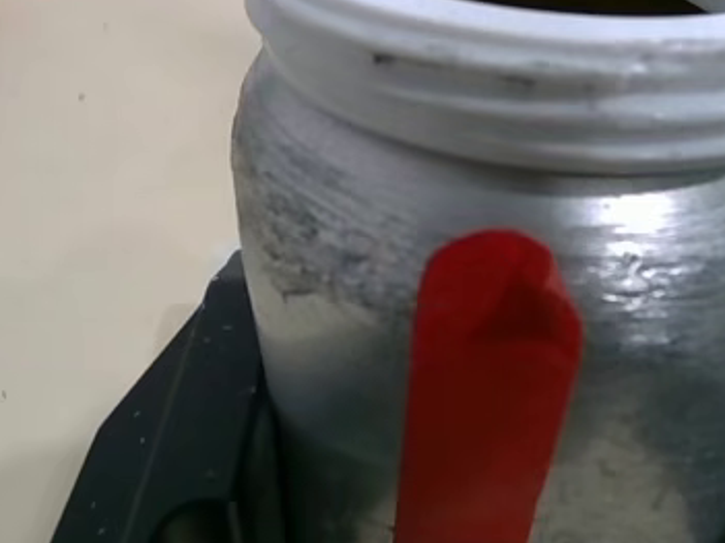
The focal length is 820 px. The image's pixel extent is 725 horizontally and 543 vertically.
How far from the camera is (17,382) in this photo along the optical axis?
265 millimetres

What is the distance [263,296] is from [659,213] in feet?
0.10

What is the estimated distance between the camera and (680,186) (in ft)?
0.17

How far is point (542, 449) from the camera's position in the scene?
0.183 ft

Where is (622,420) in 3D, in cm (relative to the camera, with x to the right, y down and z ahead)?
(1.7, 1.0, 5.5)

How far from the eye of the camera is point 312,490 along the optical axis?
0.07m

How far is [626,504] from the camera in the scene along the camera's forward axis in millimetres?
58

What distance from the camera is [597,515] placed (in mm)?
58

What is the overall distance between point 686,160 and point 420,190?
0.02m

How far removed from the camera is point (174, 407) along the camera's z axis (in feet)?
0.22

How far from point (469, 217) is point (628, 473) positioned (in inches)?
0.83

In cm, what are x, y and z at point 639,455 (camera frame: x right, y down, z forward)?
(1.9, 1.3, 5.6)

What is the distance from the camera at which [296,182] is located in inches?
2.27

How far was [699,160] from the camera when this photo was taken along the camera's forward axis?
0.05 metres

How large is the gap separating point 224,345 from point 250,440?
10 mm

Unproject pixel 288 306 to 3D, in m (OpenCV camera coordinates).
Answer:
(-0.005, 0.002, 0.060)

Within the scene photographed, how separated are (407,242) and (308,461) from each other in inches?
0.82
